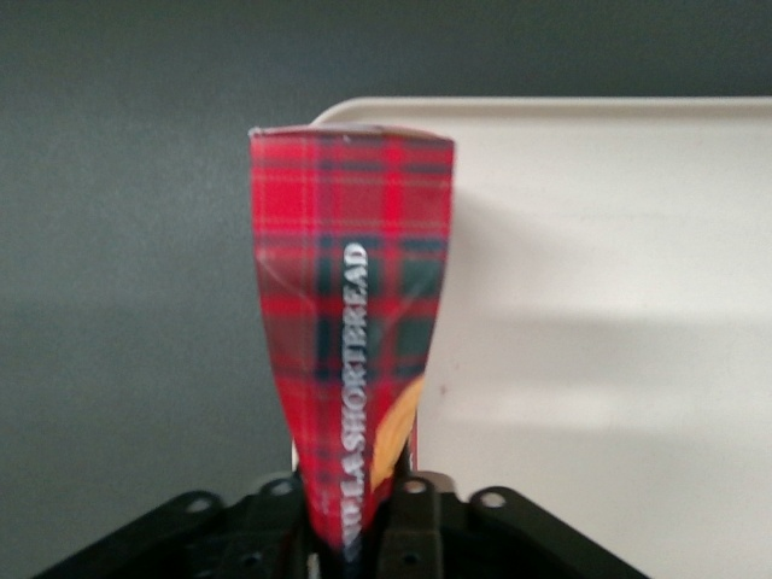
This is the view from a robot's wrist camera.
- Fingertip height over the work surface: 5 cm
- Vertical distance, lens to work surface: 21 cm
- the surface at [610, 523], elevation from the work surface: 0 cm
